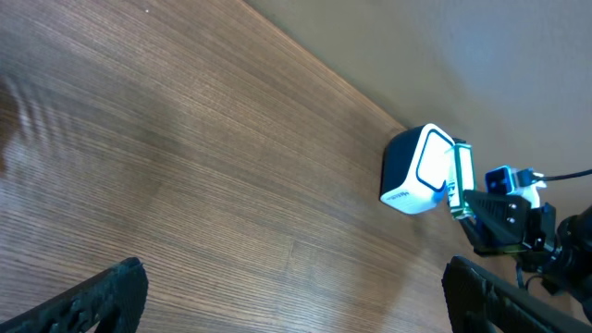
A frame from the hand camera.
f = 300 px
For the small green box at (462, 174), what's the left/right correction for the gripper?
Right by 8.9 inches
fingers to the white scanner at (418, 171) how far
Approx. 15.1 inches
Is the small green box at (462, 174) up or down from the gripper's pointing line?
Down
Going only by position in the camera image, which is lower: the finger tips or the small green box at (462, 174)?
The finger tips
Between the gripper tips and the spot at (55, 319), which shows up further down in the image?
The spot at (55, 319)
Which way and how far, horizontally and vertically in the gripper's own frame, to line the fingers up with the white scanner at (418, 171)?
Right by 6.9 inches, down by 4.9 inches
